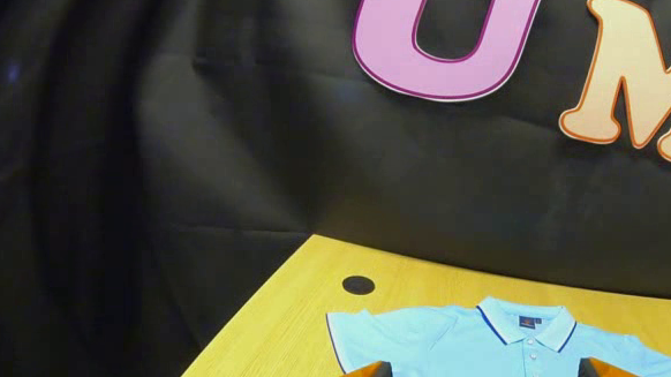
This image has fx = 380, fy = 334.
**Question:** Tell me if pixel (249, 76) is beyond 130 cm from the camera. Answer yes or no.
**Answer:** No

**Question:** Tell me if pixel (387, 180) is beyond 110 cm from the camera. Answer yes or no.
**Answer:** No

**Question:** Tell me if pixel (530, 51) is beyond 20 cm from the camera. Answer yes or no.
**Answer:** Yes

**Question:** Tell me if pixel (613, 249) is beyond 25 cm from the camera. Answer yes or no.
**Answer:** Yes

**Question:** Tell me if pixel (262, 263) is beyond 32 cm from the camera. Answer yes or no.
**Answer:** Yes

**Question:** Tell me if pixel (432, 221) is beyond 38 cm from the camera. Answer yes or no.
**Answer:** Yes

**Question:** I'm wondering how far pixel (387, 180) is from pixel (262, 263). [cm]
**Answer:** 32 cm

